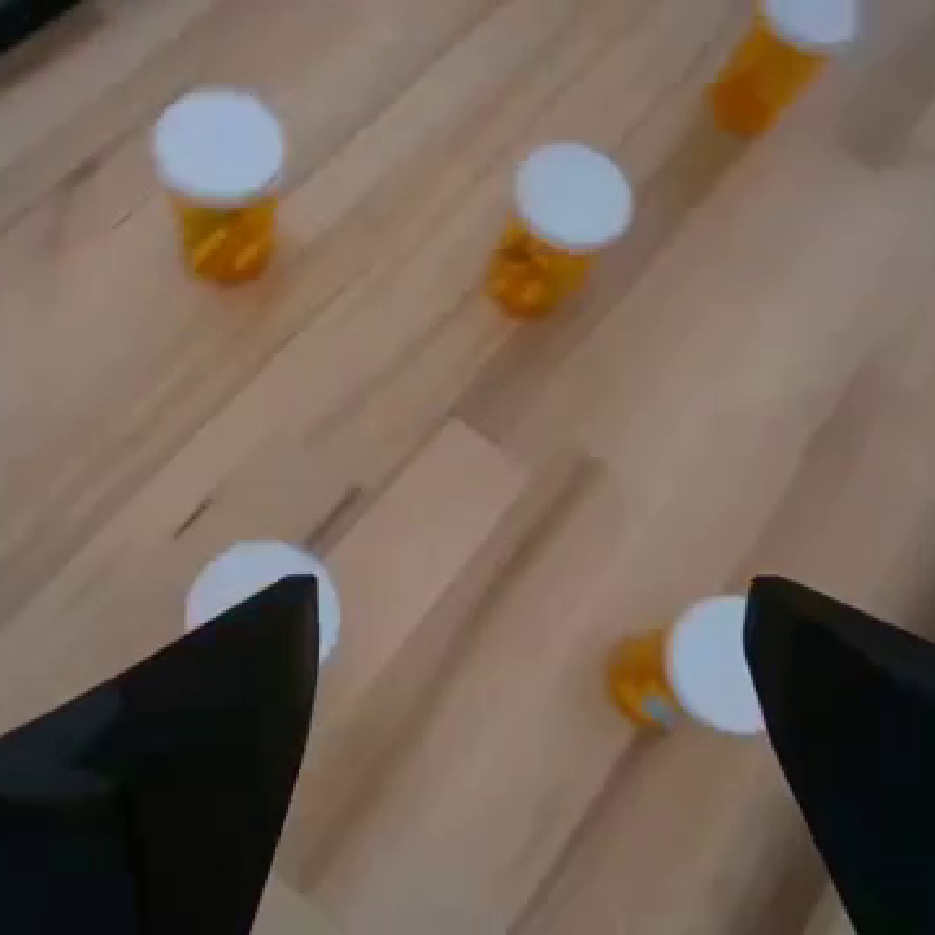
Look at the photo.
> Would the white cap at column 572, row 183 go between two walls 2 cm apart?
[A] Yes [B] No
B
